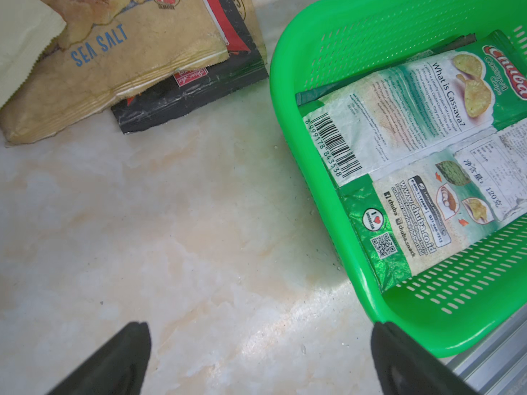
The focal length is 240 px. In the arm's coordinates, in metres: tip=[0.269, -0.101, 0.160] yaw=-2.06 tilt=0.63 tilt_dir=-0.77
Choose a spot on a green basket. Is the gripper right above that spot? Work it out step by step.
Green basket: pixel (375, 23)
Where the gripper would land: (223, 267)
Gap right in the picture ≈ 0.119 m
Gap up in the picture ≈ 0.197 m
Picture right, in the arm's axes = (cos(yaw), sin(yaw)) = (cos(-2.06), sin(-2.06)) = (-0.470, -0.883)
Picture up, in the arm's axes = (-sin(yaw), cos(yaw)) = (0.883, -0.470)
Move = gap right · picture right + gap up · picture up = 0.119 · (-0.470, -0.883) + 0.197 · (0.883, -0.470) = (0.118, -0.198) m
Goal = tip + move = (0.269, -0.101) + (0.118, -0.198) = (0.387, -0.299) m
Length of the move = √(0.118² + (-0.198)²) = 0.230 m
Lined up (within 0.02 m)? 0.230 ≥ 0.02, so no
